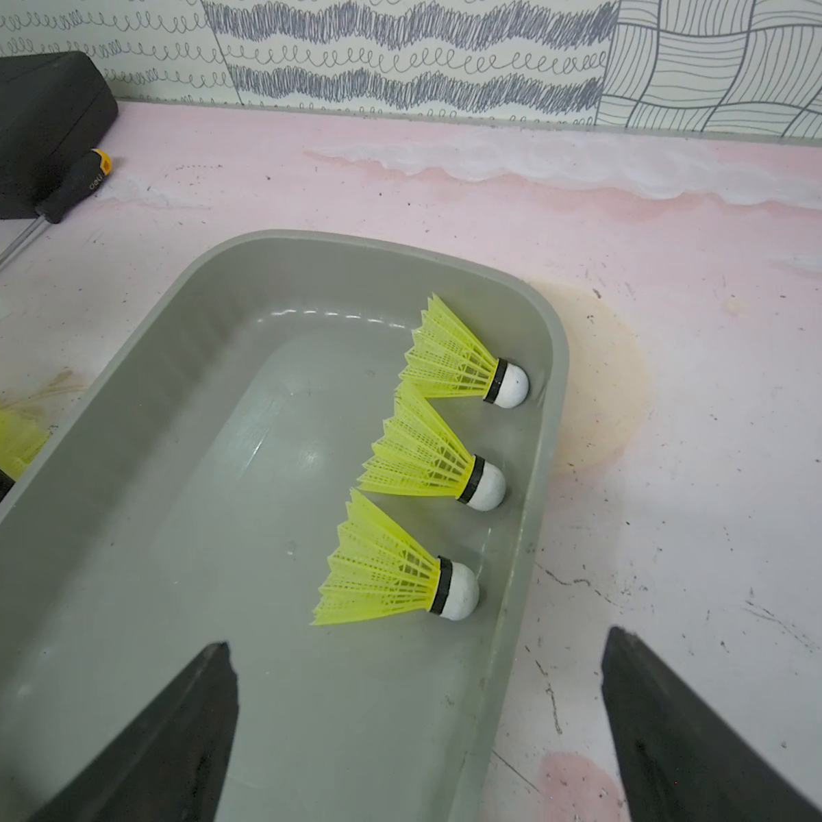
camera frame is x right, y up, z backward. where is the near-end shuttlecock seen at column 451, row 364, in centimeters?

(2.1, 2.1, -27.3)

